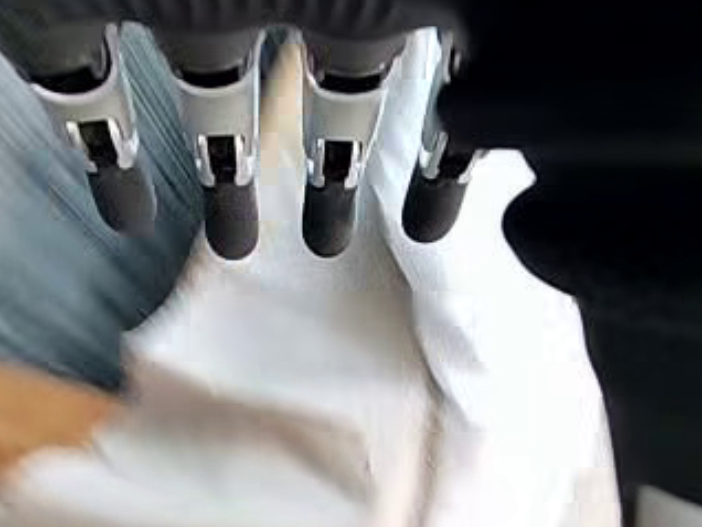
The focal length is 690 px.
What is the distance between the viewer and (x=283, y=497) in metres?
0.515

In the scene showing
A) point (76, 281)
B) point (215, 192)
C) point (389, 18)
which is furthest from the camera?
point (76, 281)

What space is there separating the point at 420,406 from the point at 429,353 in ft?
0.138

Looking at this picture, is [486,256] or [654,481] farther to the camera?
[486,256]

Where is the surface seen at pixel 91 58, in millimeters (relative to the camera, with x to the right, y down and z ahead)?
(-40, -32, 110)

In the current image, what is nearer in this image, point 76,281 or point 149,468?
point 149,468

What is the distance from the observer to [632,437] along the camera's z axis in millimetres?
86

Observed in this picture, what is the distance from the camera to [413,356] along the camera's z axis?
53.6 centimetres

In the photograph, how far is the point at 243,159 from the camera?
158 millimetres

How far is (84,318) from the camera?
32.25 inches

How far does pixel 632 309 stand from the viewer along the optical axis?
0.242ft

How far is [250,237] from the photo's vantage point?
0.186 metres

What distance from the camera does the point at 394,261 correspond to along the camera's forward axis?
0.552 metres

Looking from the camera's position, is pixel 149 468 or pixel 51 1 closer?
pixel 51 1

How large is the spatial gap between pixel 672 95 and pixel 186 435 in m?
0.521

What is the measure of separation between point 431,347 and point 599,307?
0.448 meters

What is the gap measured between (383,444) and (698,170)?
0.470 metres

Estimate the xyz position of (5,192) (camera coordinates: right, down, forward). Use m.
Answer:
(-0.350, -0.072, 0.687)

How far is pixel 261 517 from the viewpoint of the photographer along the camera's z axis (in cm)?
50.8

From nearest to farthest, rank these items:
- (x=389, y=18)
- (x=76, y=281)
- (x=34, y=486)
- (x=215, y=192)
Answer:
1. (x=389, y=18)
2. (x=215, y=192)
3. (x=34, y=486)
4. (x=76, y=281)

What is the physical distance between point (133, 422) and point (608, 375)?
522 millimetres

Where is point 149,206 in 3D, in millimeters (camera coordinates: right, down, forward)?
(-48, -14, 164)

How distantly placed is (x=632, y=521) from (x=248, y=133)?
104 millimetres
